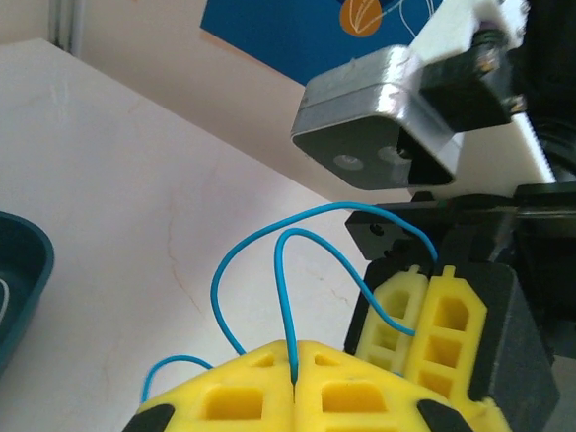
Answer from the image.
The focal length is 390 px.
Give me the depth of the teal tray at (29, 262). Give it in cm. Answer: 33.1
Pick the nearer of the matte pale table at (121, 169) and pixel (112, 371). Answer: pixel (112, 371)
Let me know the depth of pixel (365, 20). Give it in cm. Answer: 56.5
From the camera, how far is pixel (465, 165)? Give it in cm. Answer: 13.4
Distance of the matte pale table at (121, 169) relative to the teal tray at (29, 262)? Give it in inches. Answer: 8.0
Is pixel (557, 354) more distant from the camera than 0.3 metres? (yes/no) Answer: no
